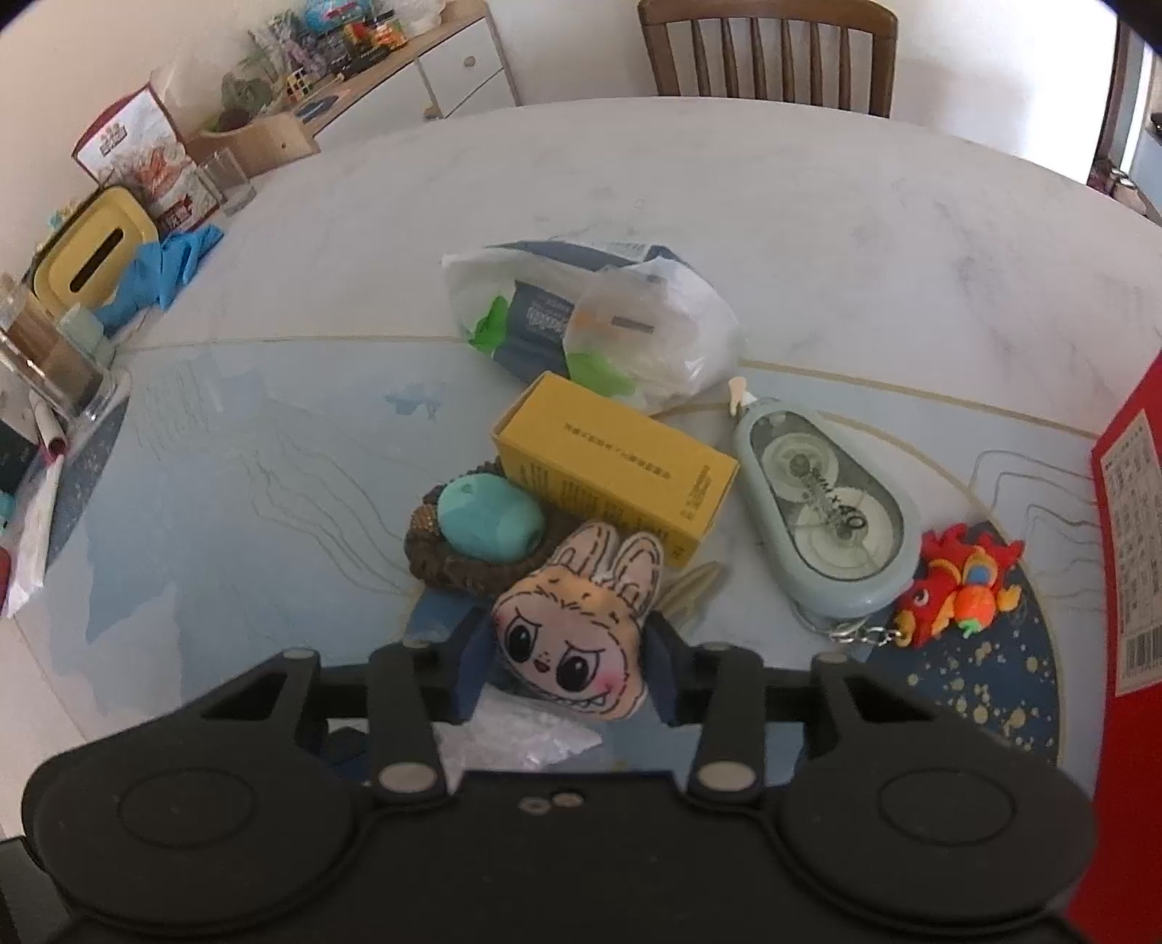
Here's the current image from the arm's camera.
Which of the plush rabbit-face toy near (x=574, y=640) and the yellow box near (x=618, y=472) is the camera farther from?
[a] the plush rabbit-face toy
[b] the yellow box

[b] the yellow box

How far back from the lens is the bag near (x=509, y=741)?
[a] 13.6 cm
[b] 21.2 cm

[a] 13.6 cm

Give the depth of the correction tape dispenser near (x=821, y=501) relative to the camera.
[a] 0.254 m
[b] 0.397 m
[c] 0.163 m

[c] 0.163 m

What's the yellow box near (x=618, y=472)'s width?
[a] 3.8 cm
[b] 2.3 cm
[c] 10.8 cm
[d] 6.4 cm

[a] 3.8 cm

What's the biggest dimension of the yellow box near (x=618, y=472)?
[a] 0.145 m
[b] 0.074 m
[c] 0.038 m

[b] 0.074 m

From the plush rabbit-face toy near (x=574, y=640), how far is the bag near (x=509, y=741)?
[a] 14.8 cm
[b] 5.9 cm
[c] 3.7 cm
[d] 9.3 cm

[c] 3.7 cm

